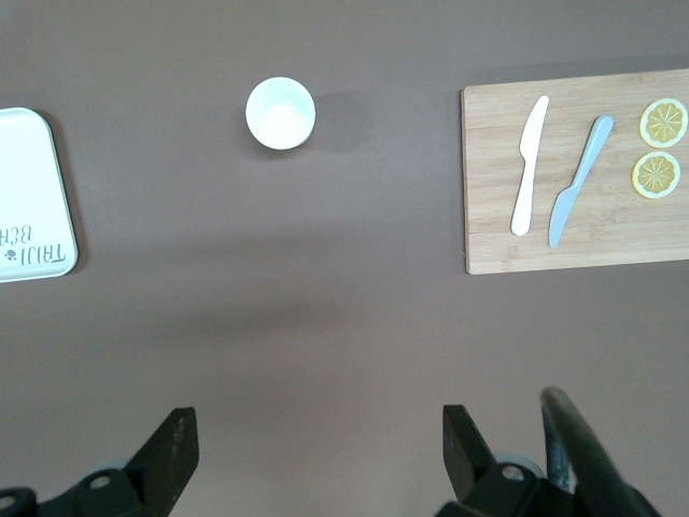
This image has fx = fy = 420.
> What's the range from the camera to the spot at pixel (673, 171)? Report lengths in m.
Approximately 0.523 m.
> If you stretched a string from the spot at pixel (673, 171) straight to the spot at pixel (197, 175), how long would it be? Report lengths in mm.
Close to 611 mm.
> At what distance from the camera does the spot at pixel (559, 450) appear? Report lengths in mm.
110 mm from the camera.
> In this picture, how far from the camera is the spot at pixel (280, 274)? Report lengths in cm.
Approximately 56.6 cm.
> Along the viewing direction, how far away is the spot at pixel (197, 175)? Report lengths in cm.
Around 54.7 cm.
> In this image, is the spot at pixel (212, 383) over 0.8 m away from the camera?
no
